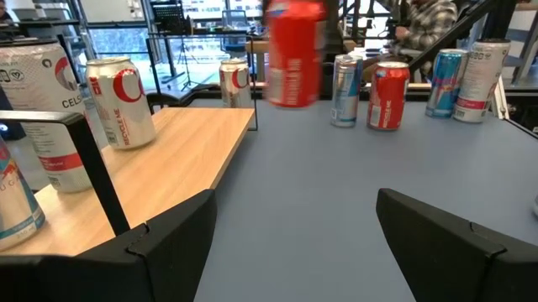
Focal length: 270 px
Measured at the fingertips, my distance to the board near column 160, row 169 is 279 mm.
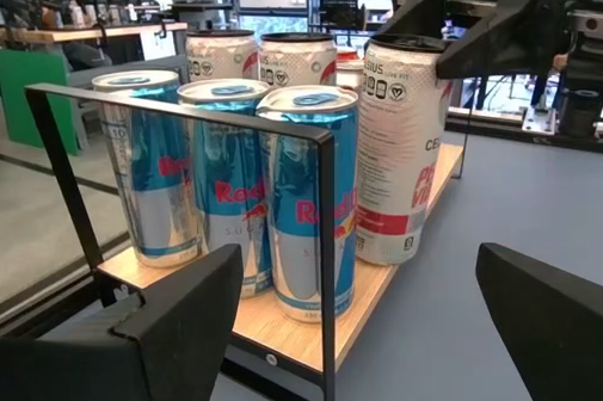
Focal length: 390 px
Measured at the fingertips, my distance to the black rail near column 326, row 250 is 60 mm.
